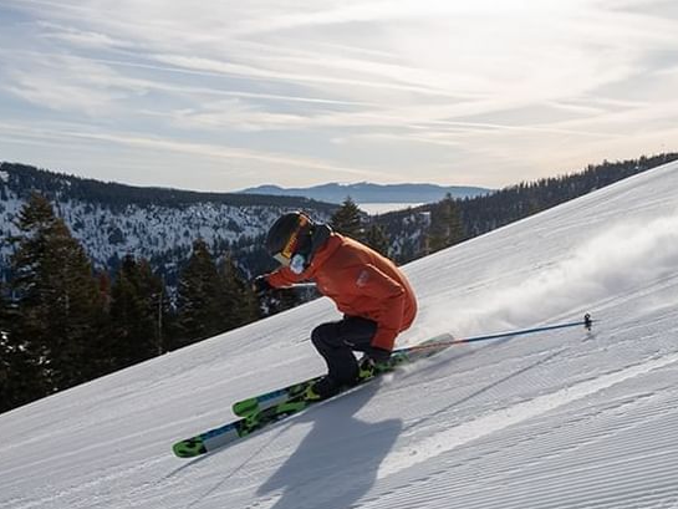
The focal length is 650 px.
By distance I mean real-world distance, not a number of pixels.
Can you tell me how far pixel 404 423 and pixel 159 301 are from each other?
104ft

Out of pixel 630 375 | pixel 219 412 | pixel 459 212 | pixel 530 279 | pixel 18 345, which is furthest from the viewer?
pixel 459 212

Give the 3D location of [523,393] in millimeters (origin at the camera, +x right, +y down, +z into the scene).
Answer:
(1266, 959, 4453)

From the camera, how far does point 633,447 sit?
3040mm

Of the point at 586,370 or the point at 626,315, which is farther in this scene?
the point at 626,315

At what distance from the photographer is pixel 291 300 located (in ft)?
119

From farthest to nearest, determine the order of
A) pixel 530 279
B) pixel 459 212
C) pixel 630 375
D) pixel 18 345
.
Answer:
pixel 459 212, pixel 18 345, pixel 530 279, pixel 630 375

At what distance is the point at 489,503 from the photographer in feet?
9.76

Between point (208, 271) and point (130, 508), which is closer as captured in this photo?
point (130, 508)

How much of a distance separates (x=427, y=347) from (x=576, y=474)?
3.31 meters

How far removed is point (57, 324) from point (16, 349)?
1.90 m

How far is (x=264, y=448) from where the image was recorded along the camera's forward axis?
5002 millimetres

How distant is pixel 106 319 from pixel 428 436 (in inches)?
1141

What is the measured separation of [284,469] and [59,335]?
27.1 metres

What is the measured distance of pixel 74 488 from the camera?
18.0 feet

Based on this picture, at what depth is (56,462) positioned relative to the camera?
667cm

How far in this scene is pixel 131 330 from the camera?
3166cm

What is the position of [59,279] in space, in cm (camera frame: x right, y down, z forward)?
(-1235, 111, 2892)

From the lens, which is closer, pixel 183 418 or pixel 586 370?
pixel 586 370

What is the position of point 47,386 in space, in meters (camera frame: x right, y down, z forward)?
(-12.70, 5.77, 28.53)

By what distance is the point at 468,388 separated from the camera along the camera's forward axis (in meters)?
4.97

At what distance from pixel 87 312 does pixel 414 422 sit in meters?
27.9

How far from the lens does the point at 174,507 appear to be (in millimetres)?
4325
